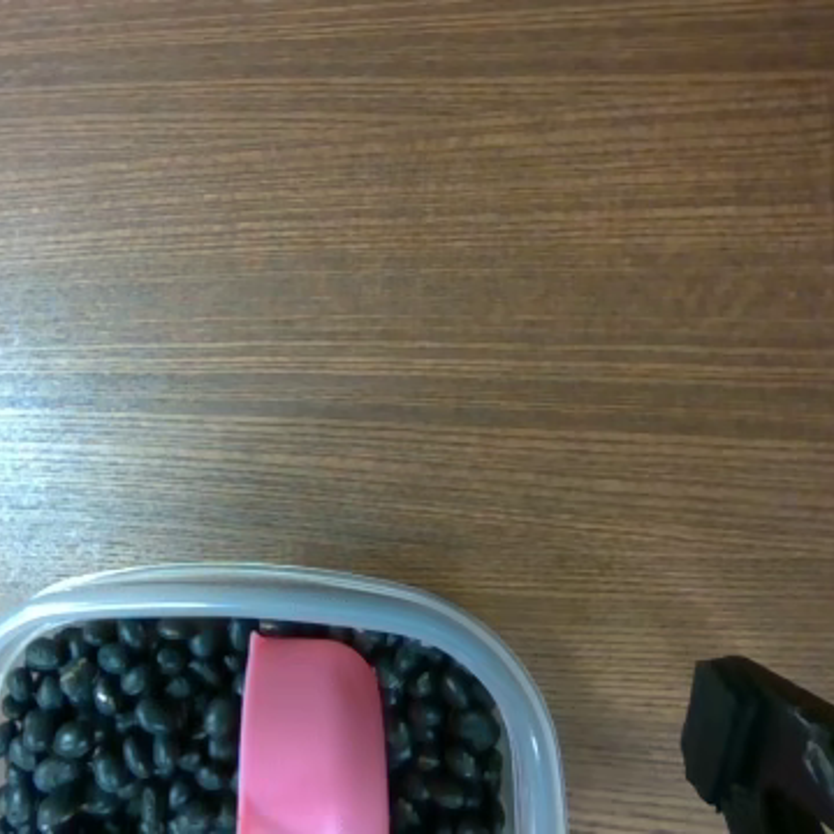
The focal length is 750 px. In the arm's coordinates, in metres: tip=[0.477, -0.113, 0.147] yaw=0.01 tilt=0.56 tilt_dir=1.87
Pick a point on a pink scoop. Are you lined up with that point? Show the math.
Pink scoop: at (313, 765)
Spot straight below the gripper: (409, 598)
Offset right in the picture ≈ -0.022 m
Offset up in the picture ≈ -0.040 m
Picture right, in the arm's axes = (cos(yaw), sin(yaw)) = (cos(0.01), sin(0.01)) = (1.000, 0.010)
Picture up, in the arm's axes = (-sin(yaw), cos(yaw)) = (-0.010, 1.000)
Move = offset right · picture right + offset up · picture up = -0.022 · (1.000, 0.010) + (-0.040) · (-0.010, 1.000) = (-0.022, -0.040) m
Goal = tip + move = (0.477, -0.113) + (-0.022, -0.040) = (0.455, -0.153) m
Length of the move = √((-0.022)² + (-0.040)²) = 0.046 m
Lined up (within 0.02 m)? 0.046 ≥ 0.02, so no
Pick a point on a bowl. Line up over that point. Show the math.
Bowl: at (267, 591)
Spot straight below the gripper: (409, 598)
Offset right in the picture ≈ -0.036 m
Offset up in the picture ≈ 0.000 m
Picture right, in the arm's axes = (cos(yaw), sin(yaw)) = (cos(0.01), sin(0.01)) = (1.000, 0.010)
Picture up, in the arm's axes = (-sin(yaw), cos(yaw)) = (-0.010, 1.000)
Move = offset right · picture right + offset up · picture up = -0.036 · (1.000, 0.010) + 0.000 · (-0.010, 1.000) = (-0.036, 0.000) m
Goal = tip + move = (0.477, -0.113) + (-0.036, 0.000) = (0.441, -0.113) m
Length of the move = √((-0.036)² + 0.000²) = 0.036 m
Lined up already (within 0.02 m)? 0.036 ≥ 0.02, so no
